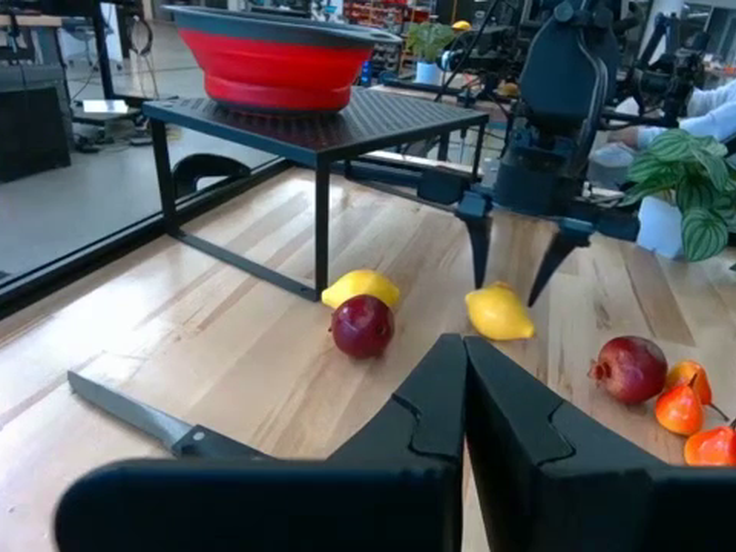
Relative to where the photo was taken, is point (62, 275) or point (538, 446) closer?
point (538, 446)

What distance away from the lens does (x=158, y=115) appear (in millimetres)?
475

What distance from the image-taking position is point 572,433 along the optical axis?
0.062m

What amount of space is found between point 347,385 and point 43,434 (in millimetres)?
182

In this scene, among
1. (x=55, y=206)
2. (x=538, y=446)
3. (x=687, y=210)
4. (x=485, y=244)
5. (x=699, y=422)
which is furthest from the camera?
(x=55, y=206)

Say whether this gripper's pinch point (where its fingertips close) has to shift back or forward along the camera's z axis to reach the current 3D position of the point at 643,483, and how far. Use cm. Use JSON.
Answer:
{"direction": "back", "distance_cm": 7.4}

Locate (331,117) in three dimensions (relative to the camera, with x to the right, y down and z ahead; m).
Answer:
(-0.034, -0.156, 0.494)

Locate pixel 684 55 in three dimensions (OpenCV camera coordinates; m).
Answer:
(1.031, -0.719, 1.521)

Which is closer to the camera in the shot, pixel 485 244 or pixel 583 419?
pixel 583 419

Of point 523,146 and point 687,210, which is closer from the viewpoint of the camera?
point 523,146

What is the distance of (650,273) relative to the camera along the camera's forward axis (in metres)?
0.558

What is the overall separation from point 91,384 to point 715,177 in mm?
624

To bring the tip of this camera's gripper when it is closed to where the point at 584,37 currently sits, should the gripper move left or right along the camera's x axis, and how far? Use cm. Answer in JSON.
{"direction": "right", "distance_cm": 12.3}

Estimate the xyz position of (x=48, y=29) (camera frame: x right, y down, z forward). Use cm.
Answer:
(-211.6, -163.9, 350.0)

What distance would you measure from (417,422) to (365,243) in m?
0.521

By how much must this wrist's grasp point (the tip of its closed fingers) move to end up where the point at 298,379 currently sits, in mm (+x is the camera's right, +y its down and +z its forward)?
(-69, 54, 251)

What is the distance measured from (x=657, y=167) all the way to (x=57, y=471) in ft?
2.037

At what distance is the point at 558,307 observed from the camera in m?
0.473

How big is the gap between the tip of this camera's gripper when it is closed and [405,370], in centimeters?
27.1

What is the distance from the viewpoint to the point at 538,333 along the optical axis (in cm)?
43.0

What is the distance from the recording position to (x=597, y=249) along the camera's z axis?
0.616 meters

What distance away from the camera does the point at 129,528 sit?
3.7 cm

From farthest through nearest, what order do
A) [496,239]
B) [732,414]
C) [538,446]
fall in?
[496,239] → [732,414] → [538,446]

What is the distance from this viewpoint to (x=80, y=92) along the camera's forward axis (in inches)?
166.62

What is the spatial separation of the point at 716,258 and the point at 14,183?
3842 mm

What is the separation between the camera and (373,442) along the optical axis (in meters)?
0.062

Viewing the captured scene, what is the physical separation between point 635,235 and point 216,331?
1.134 ft
